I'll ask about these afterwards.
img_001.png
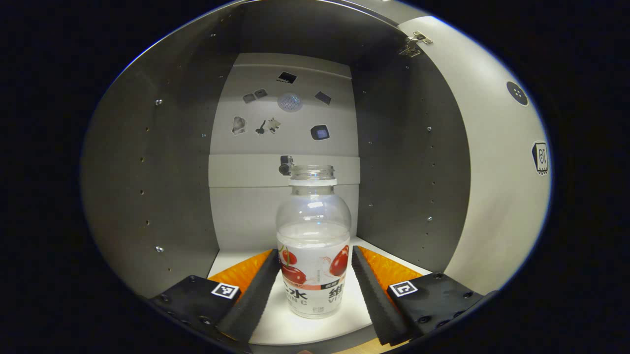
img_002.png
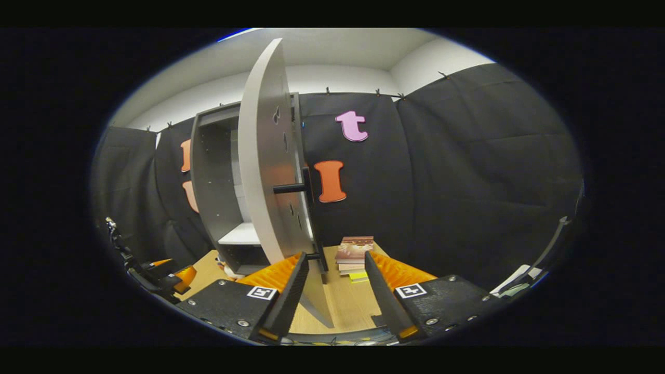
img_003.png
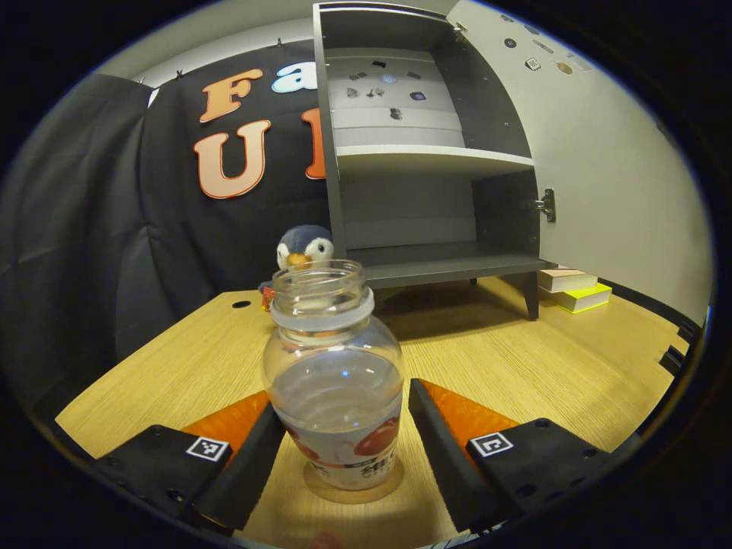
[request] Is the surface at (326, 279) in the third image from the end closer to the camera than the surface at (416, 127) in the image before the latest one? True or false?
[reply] True
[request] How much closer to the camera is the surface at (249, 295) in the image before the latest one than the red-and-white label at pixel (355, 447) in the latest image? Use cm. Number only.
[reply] 3.3
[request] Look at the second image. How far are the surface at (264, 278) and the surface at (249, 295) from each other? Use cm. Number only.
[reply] 3.2
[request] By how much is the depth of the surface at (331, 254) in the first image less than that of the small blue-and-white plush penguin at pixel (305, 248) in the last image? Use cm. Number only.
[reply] 25.1
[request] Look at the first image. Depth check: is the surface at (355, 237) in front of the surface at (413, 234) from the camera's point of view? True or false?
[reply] False
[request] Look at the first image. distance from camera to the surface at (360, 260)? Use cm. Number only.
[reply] 11.7
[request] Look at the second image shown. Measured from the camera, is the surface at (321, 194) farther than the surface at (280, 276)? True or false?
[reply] True
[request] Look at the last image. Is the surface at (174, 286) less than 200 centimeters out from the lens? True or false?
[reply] True
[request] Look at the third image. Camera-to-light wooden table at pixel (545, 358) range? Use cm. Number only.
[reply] 27.4
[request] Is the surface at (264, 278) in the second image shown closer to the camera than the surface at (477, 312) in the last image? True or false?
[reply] True
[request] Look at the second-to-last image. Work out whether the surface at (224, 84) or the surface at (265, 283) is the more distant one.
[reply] surface at (224, 84)
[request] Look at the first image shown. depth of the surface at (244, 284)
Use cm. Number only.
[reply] 7.6
